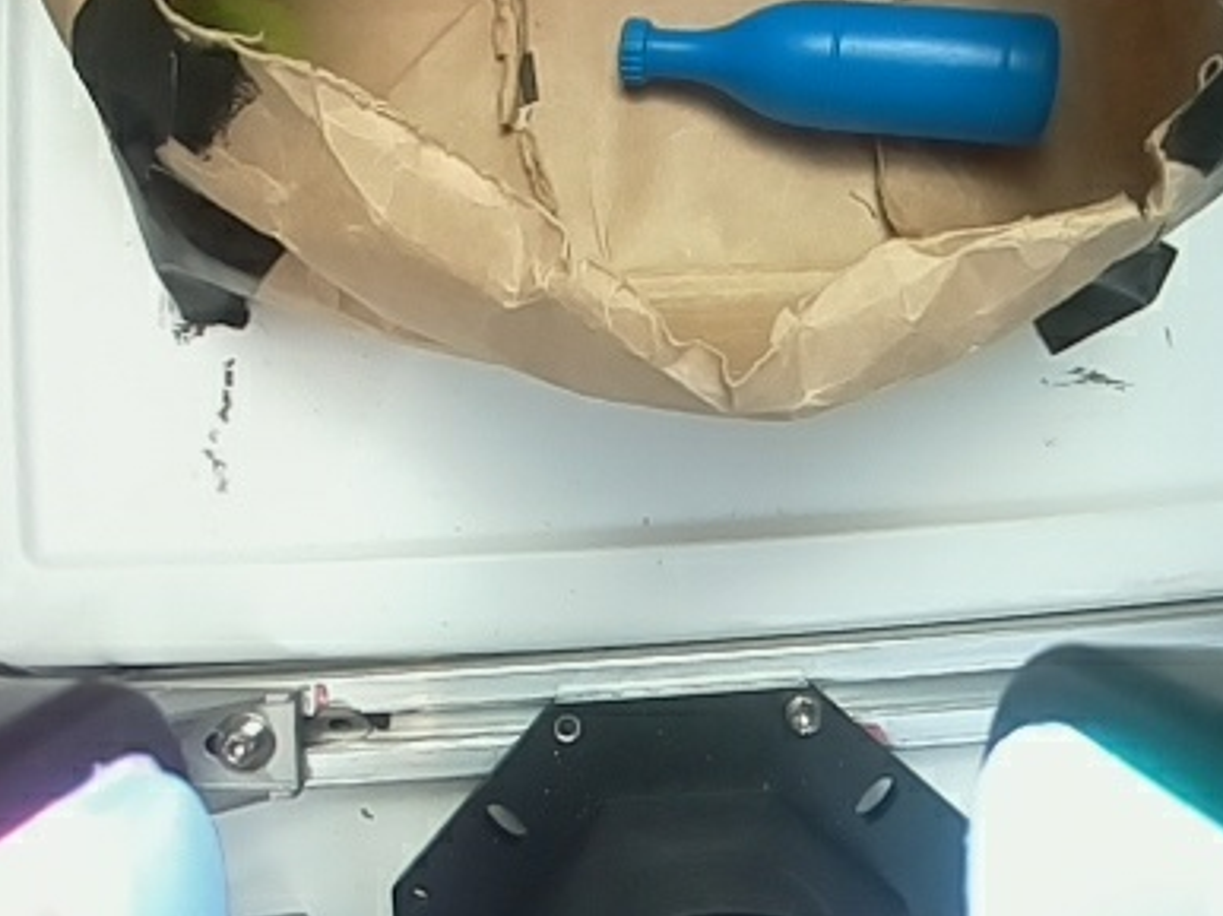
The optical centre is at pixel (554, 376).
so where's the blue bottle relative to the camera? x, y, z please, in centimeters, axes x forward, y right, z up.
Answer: (26.4, 7.6, 7.8)
